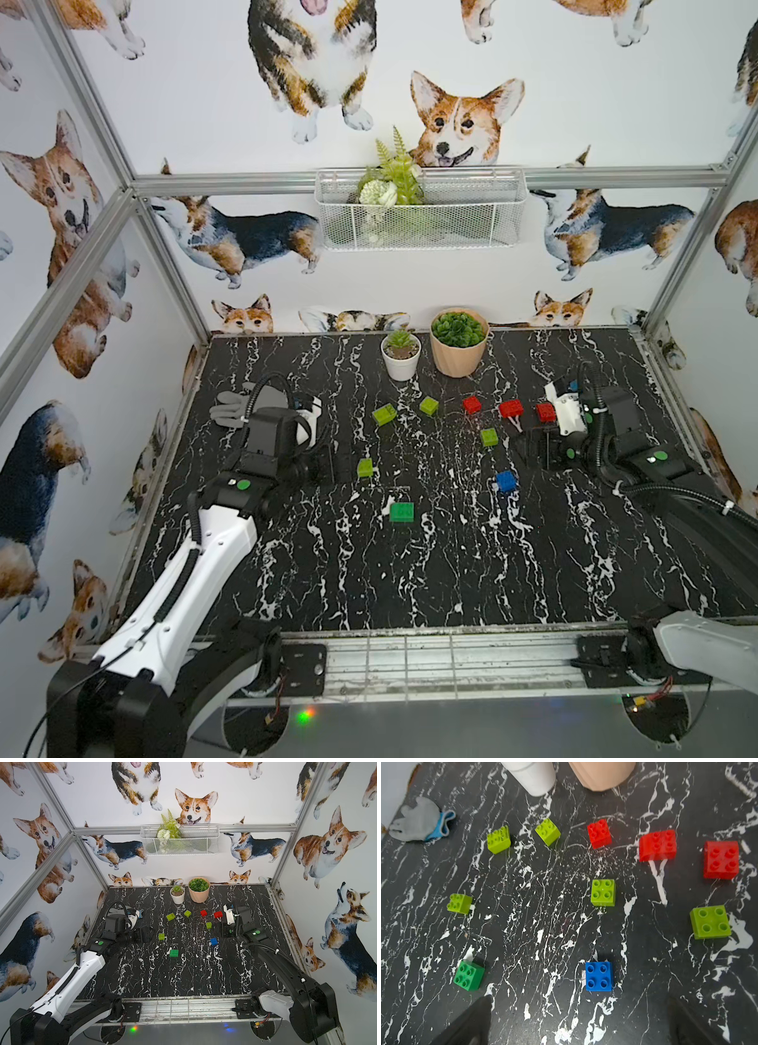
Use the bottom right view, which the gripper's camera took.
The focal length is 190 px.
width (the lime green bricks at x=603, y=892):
3.4 centimetres
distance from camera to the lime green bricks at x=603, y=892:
26.6 centimetres
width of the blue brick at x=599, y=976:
3.4 centimetres
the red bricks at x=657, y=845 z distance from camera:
25.9 centimetres
